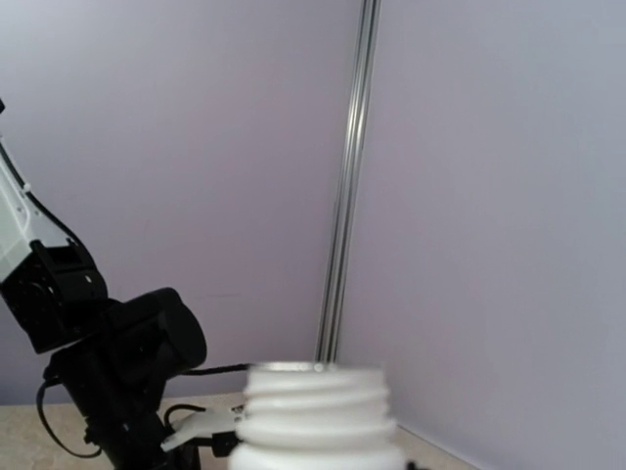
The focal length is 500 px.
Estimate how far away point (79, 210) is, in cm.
76.2
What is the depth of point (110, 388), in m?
0.37
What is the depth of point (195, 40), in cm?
83.5
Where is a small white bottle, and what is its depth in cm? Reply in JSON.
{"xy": [314, 416], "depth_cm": 7.8}
